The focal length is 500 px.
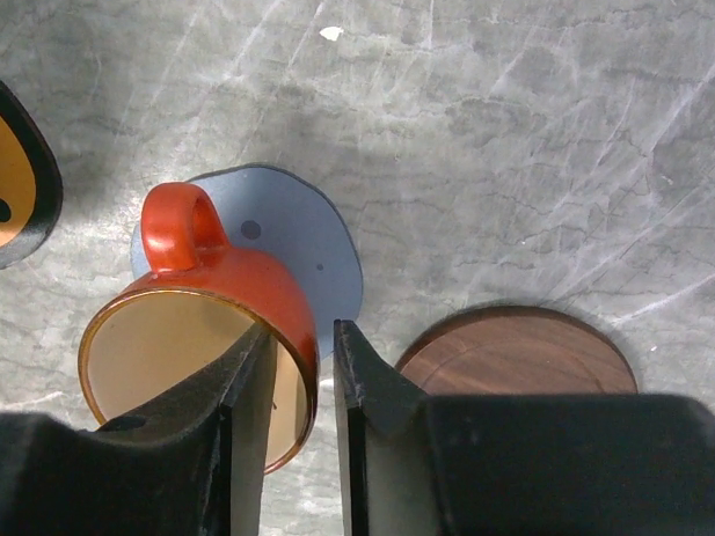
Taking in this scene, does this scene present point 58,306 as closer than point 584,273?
No

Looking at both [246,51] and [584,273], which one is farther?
[584,273]

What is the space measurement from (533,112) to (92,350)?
0.139 meters

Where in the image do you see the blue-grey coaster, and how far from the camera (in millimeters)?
[311,240], 169 millimeters

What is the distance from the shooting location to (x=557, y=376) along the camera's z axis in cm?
18.1

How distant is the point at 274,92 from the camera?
15.2 cm

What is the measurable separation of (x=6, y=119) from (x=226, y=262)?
97 mm

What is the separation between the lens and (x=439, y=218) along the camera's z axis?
16.5 centimetres

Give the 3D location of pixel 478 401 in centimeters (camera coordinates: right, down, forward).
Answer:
(0.8, 0.9, 3.5)

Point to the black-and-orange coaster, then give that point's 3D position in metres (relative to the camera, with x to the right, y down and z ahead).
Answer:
(11,178), at (-0.121, -0.031, 0.166)

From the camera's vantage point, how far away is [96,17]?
14.5 cm

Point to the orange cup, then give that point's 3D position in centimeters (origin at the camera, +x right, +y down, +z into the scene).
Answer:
[208, 306], at (-3.8, 1.0, 12.5)

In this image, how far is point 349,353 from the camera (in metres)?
0.110

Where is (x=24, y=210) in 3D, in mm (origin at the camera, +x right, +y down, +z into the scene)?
(-119, -21, 171)

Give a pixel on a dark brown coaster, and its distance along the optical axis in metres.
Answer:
[519, 352], 0.178 metres

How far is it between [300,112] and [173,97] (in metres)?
0.041

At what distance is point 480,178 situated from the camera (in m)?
0.159

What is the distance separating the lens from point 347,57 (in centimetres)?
14.6

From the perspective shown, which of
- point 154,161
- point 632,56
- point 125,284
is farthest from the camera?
point 125,284

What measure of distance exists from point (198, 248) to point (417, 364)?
3.49 inches

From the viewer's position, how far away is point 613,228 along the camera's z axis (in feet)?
0.535
